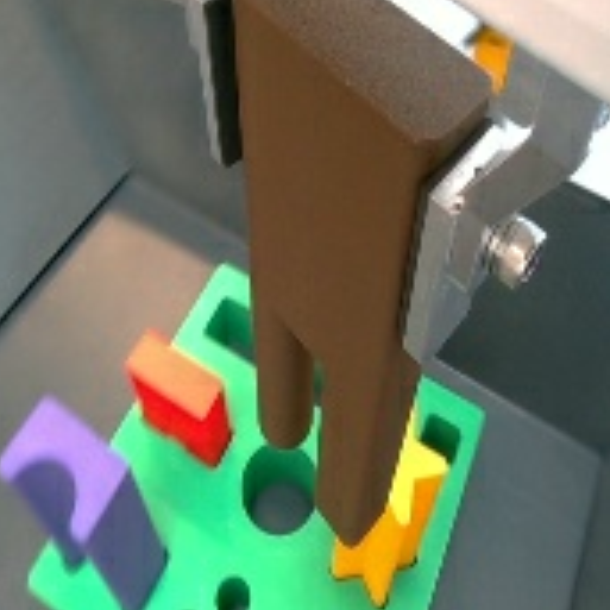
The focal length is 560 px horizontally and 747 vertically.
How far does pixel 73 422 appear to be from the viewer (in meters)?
0.286

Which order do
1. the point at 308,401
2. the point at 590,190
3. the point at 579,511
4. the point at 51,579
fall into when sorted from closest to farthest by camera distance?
1. the point at 308,401
2. the point at 51,579
3. the point at 590,190
4. the point at 579,511

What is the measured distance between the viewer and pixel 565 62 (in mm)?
72

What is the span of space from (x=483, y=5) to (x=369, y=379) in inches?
3.44

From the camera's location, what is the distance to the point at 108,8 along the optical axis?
50.5 cm

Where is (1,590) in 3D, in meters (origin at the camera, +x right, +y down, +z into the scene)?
(-0.218, 0.154, 0.391)

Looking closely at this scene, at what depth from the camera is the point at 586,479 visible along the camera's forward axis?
1.434 feet

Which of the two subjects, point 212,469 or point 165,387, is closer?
point 165,387

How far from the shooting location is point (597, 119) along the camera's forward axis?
0.088m

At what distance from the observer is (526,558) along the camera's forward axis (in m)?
0.408

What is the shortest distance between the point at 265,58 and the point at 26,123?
487 millimetres

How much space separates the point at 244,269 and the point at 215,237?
1.69 inches

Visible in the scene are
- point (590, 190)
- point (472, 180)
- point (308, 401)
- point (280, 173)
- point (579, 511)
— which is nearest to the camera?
point (472, 180)

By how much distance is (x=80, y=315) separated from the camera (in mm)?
505

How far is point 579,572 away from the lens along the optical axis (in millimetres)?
398

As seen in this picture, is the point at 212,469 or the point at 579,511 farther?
the point at 579,511

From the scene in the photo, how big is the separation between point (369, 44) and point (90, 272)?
0.467 m

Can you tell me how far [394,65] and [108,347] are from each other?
428 mm

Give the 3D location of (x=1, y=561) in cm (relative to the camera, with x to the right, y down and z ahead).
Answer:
(-22.2, 14.2, 40.0)

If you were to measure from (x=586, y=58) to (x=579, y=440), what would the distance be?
1.436 ft

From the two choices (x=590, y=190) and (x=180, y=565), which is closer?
(x=180, y=565)

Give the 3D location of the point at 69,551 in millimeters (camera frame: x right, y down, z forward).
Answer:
(-145, 114, 337)

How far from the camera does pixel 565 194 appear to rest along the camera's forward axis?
38.5 cm
